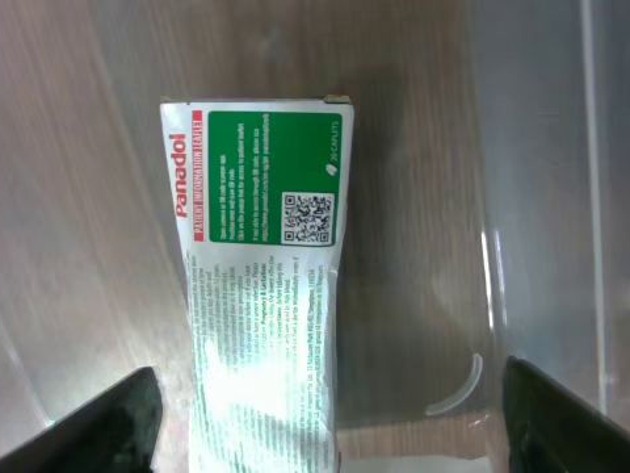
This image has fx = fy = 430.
- Guess how far point (545,46) is from the lens. Give it in m. Round it.
- 0.13 m.
- Guess how far point (114,275) is from the lens. Give it in m. Round it.
- 0.16 m.
- Guess how far point (122,439) is from the lens. Give it in m. Round it.
- 0.08 m.
- Guess how far point (411,25) is from the lens. Give it in m. Round it.
- 0.13 m.
- Guess how far point (151,103) is from the lens. Give it in m. Round it.
- 0.14 m.
- Guess how far point (38,160) is from the lens. Give it in m. Round it.
- 0.15 m.
